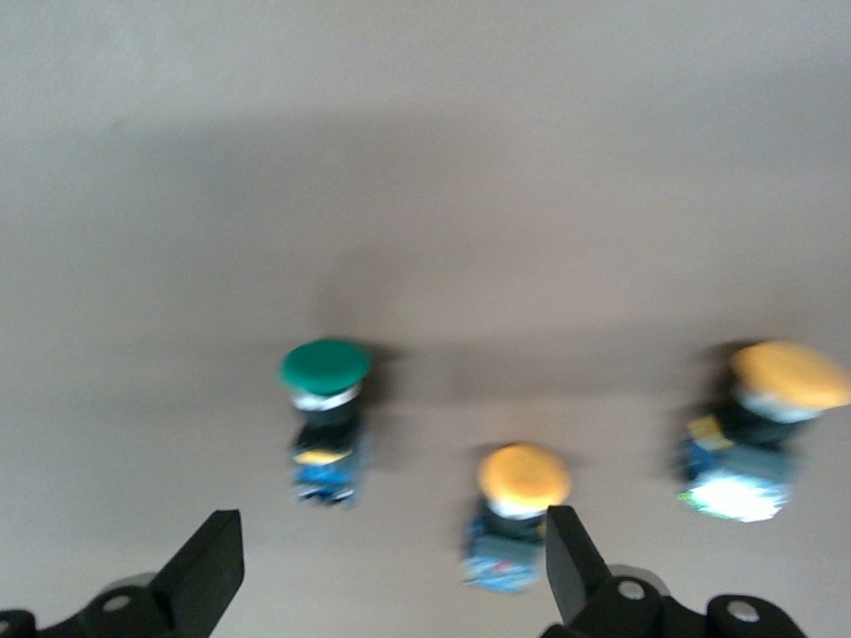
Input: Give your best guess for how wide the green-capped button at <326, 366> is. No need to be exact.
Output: 4 centimetres.
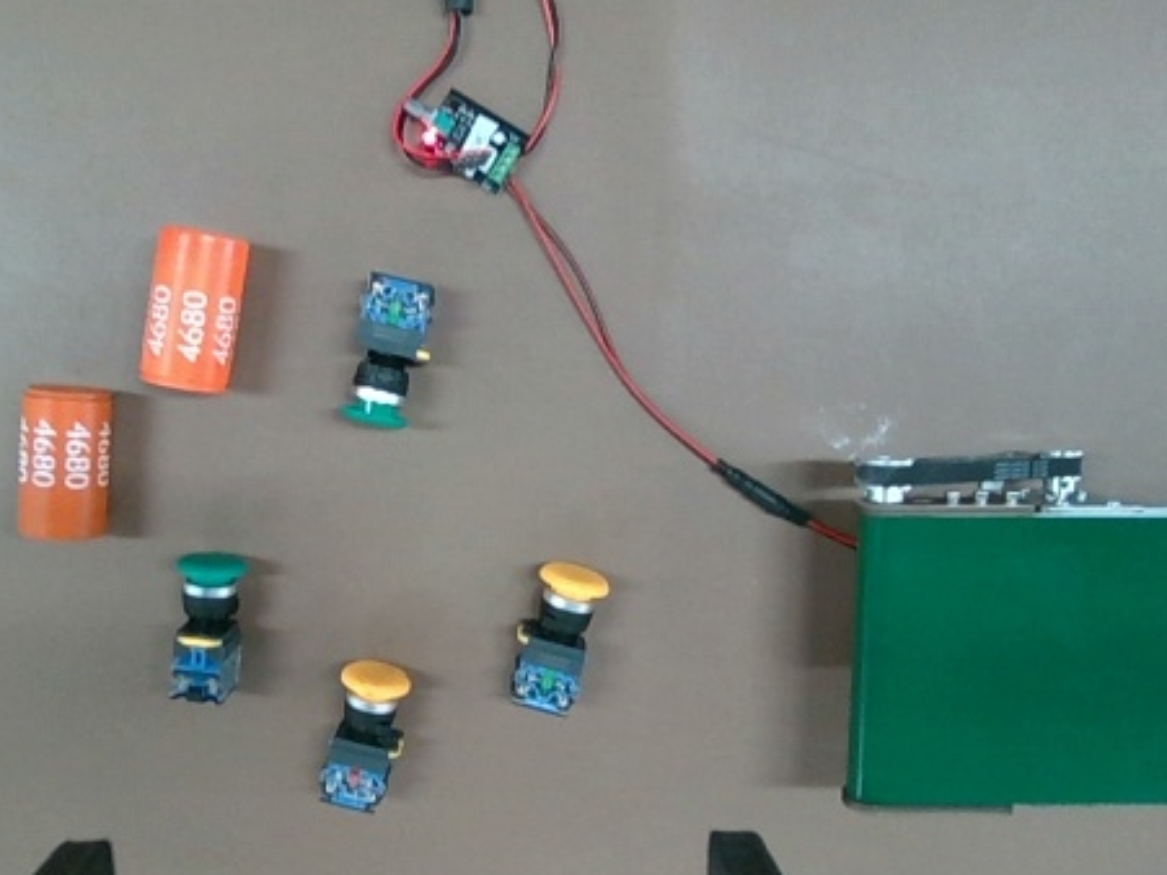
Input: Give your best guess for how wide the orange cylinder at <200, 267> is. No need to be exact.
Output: 5 centimetres.
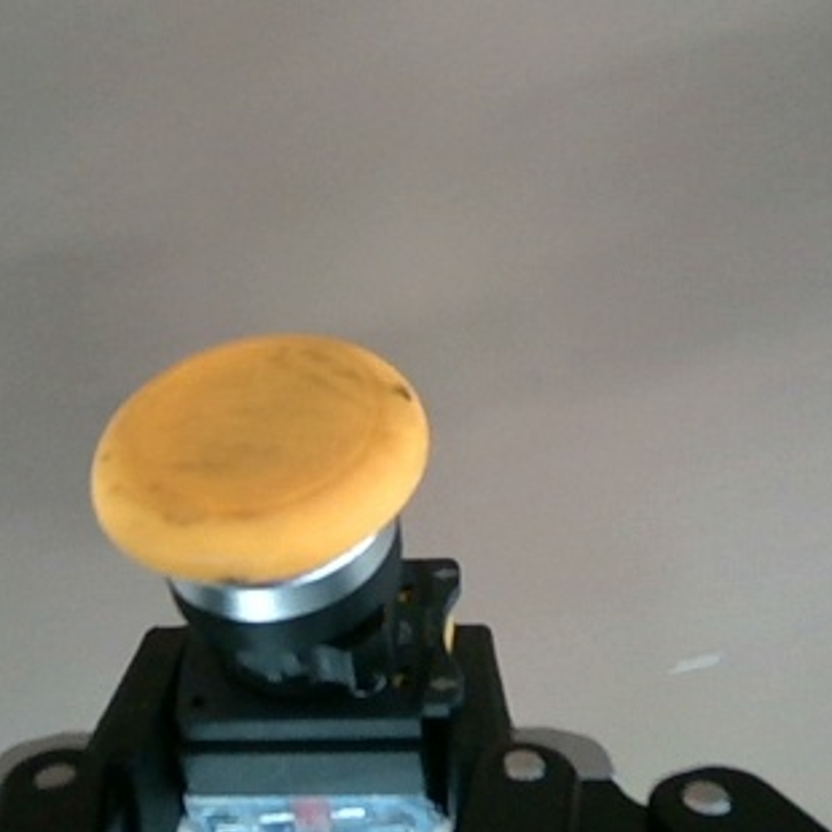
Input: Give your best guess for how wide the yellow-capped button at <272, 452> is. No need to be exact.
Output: 4 centimetres.
